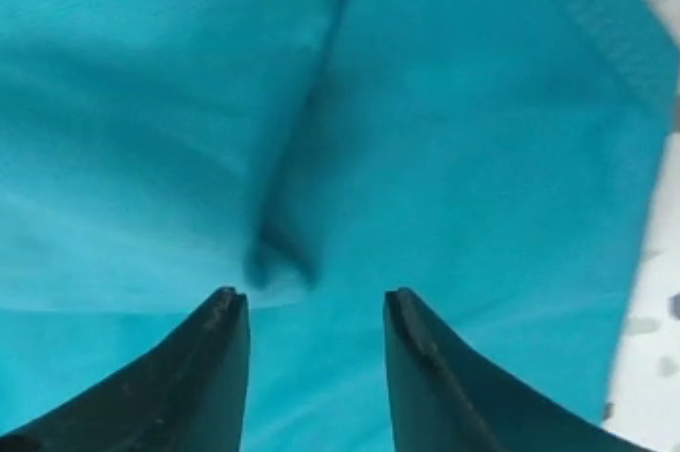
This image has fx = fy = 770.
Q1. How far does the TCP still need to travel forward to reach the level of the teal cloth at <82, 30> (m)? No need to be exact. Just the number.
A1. 0.06

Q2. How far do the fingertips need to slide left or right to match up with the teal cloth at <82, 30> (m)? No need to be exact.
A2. left by 0.05

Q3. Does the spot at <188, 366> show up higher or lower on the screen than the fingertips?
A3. lower

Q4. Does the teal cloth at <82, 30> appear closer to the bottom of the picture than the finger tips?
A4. no

